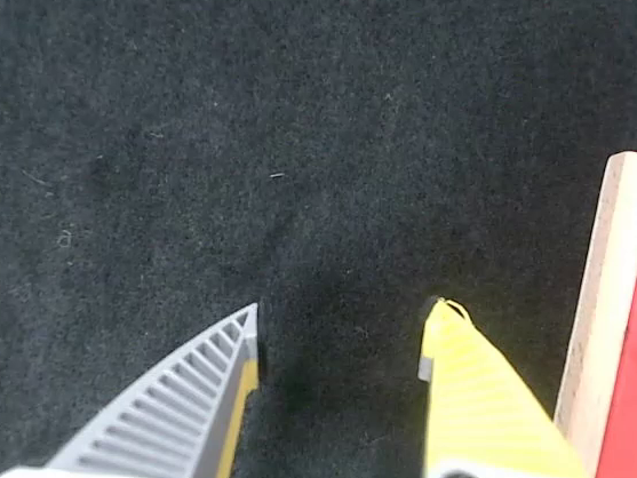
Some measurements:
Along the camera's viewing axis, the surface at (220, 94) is 15 cm out.
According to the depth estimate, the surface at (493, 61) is 16 cm from the camera.
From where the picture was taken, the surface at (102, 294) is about 14 cm away.
